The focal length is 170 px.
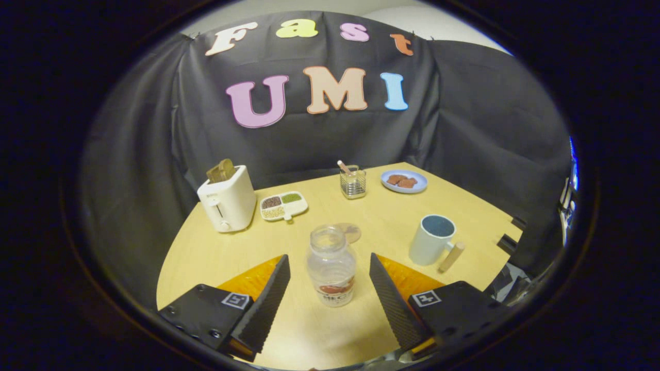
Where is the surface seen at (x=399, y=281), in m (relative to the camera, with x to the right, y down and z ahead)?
(0.044, 0.069, 0.093)

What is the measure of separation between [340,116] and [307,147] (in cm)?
24.6

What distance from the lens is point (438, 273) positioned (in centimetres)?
26.0

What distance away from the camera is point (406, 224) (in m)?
0.42

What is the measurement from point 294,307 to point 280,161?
69.6cm

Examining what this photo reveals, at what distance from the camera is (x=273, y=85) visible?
57.4 centimetres

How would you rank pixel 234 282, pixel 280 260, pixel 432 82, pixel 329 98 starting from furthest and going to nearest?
pixel 432 82 → pixel 329 98 → pixel 280 260 → pixel 234 282

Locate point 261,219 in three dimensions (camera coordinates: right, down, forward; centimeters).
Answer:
(-22.3, 9.6, 47.7)

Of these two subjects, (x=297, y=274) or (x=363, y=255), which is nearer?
(x=297, y=274)

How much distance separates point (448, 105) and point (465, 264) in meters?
1.20

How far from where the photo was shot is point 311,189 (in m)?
0.65

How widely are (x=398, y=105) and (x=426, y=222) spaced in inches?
34.10

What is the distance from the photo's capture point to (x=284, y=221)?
46.5 centimetres

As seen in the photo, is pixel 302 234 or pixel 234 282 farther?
pixel 302 234

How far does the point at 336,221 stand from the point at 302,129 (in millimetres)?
528

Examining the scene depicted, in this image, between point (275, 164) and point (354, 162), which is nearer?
point (275, 164)

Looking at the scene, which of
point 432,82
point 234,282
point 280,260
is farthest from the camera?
point 432,82

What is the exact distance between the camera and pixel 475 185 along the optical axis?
90.3 centimetres

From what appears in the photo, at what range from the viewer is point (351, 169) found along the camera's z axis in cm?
59.9

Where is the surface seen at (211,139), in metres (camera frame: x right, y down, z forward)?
(-0.564, -0.279, 0.590)

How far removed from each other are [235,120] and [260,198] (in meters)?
0.43

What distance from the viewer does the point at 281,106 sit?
639mm

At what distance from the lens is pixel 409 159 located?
1.01m
